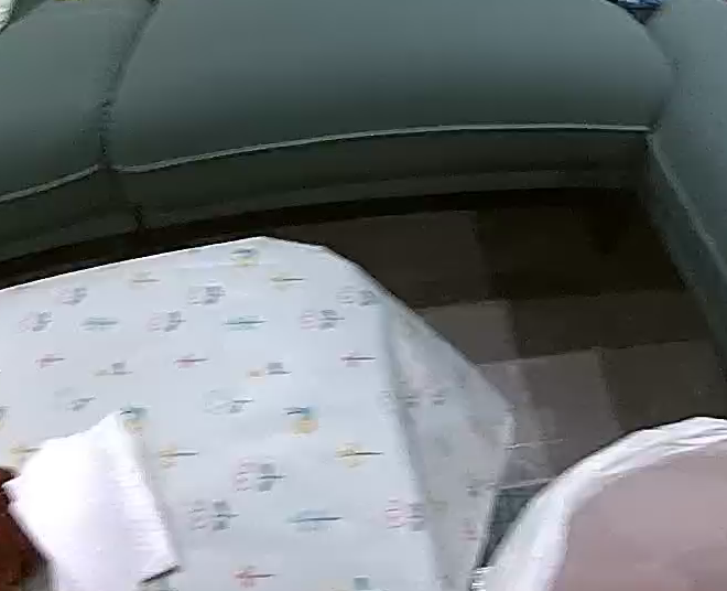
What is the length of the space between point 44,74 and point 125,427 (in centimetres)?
64.2

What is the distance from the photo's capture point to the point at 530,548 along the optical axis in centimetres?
26.1

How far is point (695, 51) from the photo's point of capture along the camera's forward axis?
2.661 feet

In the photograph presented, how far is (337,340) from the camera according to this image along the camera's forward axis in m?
0.391

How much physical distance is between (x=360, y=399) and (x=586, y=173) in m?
0.635

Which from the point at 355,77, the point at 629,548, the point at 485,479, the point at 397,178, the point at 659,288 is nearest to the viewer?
the point at 629,548

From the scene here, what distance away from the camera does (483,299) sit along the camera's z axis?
3.347 feet

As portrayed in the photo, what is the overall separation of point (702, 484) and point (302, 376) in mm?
226

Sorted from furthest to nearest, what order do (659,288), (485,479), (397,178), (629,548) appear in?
(659,288), (397,178), (485,479), (629,548)

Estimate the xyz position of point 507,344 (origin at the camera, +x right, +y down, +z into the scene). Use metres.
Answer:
(0.206, 0.070, 0.959)

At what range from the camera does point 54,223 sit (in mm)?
806

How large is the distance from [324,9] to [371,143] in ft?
0.673

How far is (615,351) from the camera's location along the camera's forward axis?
3.104 ft

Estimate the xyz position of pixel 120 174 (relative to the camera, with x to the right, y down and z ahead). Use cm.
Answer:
(-29.9, -15.4, 78.3)

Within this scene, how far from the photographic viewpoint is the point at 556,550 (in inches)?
10.18

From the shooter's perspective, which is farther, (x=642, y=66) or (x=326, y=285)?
(x=642, y=66)

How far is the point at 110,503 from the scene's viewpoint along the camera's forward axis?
31.2cm

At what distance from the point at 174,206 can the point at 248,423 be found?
541 millimetres

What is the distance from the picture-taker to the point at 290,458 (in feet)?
1.105

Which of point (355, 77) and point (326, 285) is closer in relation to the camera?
point (326, 285)

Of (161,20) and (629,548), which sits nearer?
(629,548)

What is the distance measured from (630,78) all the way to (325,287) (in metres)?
0.577

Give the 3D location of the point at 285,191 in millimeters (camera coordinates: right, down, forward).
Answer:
(-101, -131, 848)
